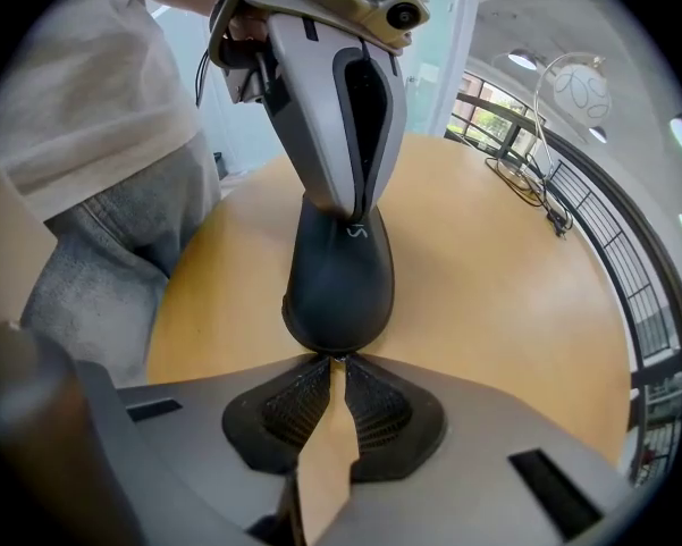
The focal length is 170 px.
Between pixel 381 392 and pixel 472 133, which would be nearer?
pixel 381 392

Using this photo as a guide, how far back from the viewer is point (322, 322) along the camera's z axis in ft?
0.33

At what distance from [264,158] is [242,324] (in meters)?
1.78

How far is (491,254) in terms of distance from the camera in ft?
0.57

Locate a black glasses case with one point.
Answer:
[339,277]

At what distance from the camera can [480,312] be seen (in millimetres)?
136

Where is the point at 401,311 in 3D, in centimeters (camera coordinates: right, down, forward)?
(5.0, 3.2, 13.7)

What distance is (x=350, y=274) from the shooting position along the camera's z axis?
0.341 feet

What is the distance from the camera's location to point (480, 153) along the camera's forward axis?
0.39m

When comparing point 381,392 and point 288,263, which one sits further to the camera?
point 288,263

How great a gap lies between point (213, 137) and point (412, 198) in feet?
6.45

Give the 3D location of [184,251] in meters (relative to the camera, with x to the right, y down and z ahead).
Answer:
(-0.190, -0.025, 0.164)

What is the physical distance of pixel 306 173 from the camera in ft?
0.23

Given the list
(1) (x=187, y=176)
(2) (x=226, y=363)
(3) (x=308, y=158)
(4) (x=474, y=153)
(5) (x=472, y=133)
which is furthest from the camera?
(5) (x=472, y=133)

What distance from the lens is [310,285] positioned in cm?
10.4

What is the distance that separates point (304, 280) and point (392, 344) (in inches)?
3.18

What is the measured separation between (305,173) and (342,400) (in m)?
0.14

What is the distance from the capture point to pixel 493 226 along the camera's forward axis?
0.662ft
